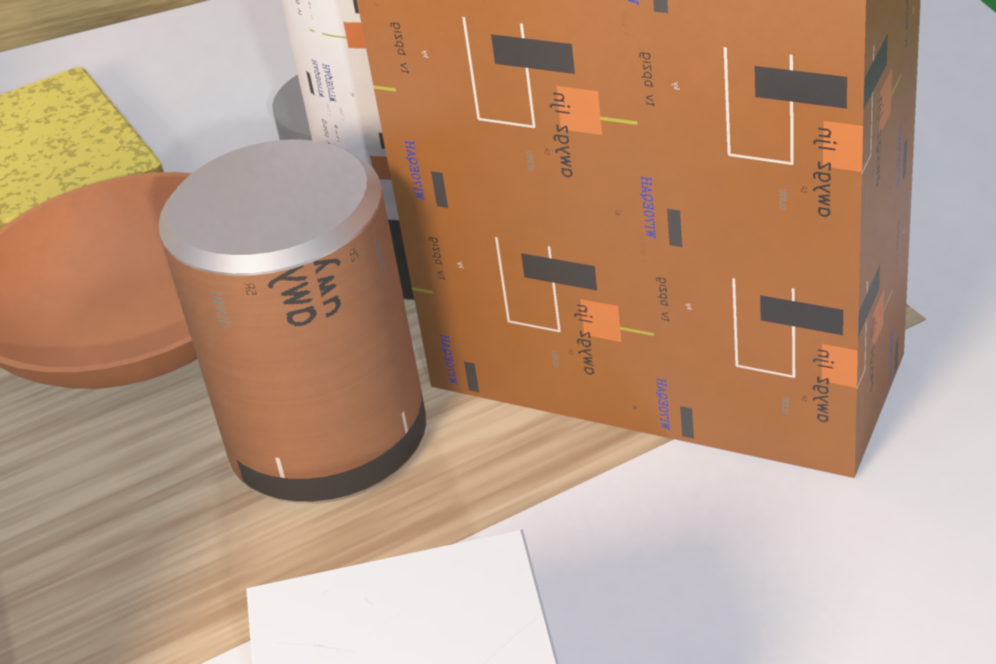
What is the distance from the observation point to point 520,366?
0.595 metres

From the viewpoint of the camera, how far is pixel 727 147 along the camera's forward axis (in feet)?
1.626

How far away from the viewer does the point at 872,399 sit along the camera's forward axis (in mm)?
563

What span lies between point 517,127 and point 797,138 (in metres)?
0.093

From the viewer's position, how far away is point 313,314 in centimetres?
52.7

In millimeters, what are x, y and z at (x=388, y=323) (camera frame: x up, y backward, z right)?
(3, -553, -37)

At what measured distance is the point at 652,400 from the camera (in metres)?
0.577

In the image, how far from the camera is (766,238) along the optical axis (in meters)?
0.511

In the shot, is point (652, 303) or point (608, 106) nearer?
point (608, 106)

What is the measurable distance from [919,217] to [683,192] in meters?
0.194

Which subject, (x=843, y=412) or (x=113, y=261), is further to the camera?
(x=113, y=261)

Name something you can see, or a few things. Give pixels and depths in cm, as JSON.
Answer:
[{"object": "can", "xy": [297, 318], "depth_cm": 52.6}]

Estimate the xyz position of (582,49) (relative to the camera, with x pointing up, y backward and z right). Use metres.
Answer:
(0.085, -0.496, 0.025)

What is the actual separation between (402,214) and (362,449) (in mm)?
83

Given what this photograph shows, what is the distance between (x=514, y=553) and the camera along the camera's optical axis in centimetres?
43.0

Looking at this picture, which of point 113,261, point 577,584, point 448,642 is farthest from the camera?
point 113,261

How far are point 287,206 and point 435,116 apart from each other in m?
0.056

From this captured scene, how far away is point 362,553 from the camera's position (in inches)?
22.08
